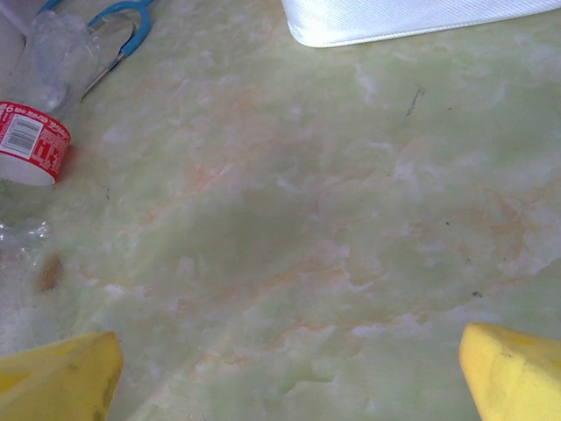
Operator: Tell me if the flat white lidded box at 412,17 is on the right or left side of the gripper as shown in the photo.
Robot: right
Operator: Imagine the robot picked up the flat white lidded box at 412,17 and placed it at the blue stethoscope at 122,27. Would it have moved the object closer to the camera or farther from the camera?
Robot: farther
Operator: Toward the flat white lidded box at 412,17: must the red-labelled bottle at 31,139 shift left or right in the frame?
Robot: right
Operator: Keeping the red-labelled bottle at 31,139 where it is, which way must the blue stethoscope at 122,27 be moved to reach it, right or left?
Robot: left
Operator: The direction from the red-labelled bottle at 31,139 to the blue stethoscope at 122,27 in the image: down or up?
Robot: up
